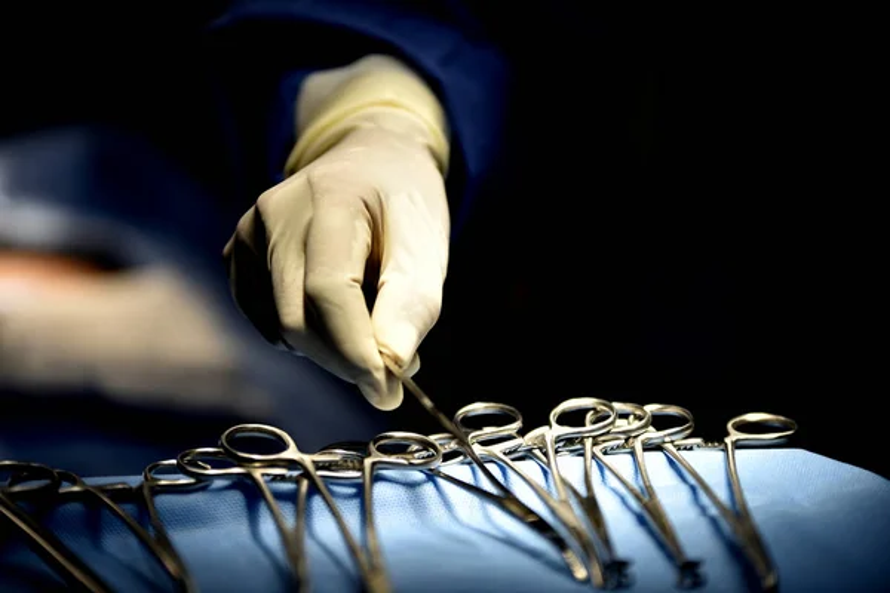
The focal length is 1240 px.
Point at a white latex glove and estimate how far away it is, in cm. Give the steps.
Location: (352, 229)
Endpoints: (331, 371), (378, 57)
Size in pixels = sqrt((378 - 331)^2 + (371 - 57)^2) = 317 px
Physical size ≈ 17.5 cm
Depth = focal length * physical size / size in pixels = 1240 * 17.5 / 317 = 68.5 cm
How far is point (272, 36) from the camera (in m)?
0.861
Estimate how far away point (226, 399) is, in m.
0.876
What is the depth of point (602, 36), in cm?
90.6
